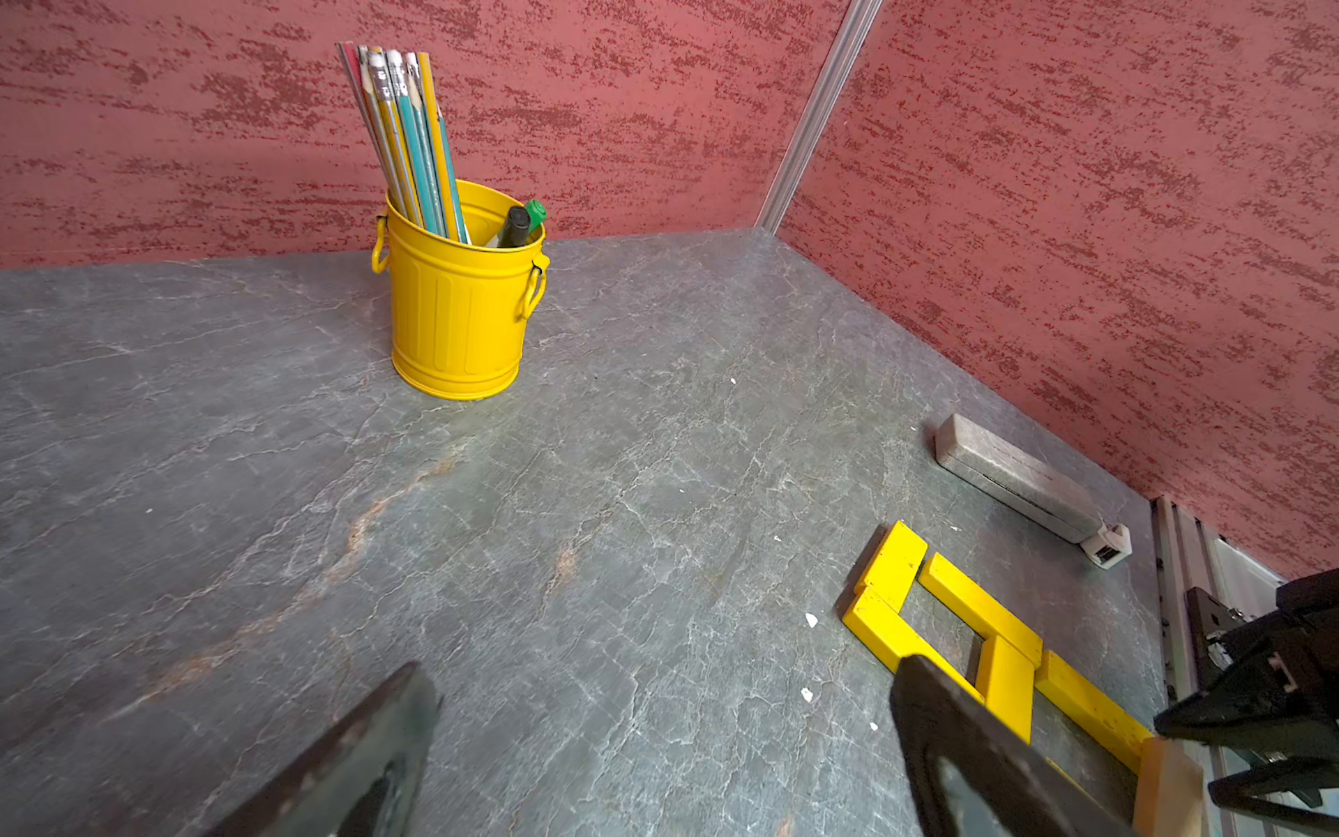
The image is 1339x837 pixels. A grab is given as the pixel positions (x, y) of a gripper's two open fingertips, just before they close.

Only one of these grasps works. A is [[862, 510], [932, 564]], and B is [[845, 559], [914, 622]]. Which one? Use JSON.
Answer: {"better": "B", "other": "off_balance"}

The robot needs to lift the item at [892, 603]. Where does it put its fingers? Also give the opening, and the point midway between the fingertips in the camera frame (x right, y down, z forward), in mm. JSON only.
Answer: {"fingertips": [[853, 556], [915, 608]], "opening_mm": 54, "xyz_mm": [170, 122, 365]}

